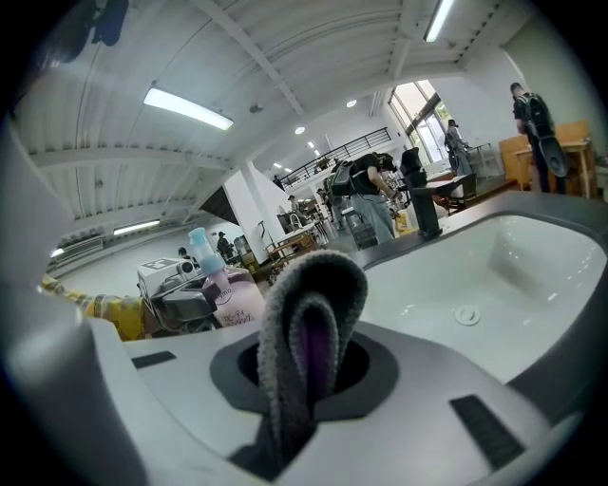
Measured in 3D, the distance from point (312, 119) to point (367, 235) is 248 centimetres.
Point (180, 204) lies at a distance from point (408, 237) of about 473 centimetres.
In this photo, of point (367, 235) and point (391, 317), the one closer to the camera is point (391, 317).
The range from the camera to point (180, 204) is 306 centimetres.
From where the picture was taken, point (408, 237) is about 35 centimetres away.
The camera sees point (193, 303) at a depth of 11 centimetres.
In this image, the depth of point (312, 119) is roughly 224 centimetres.
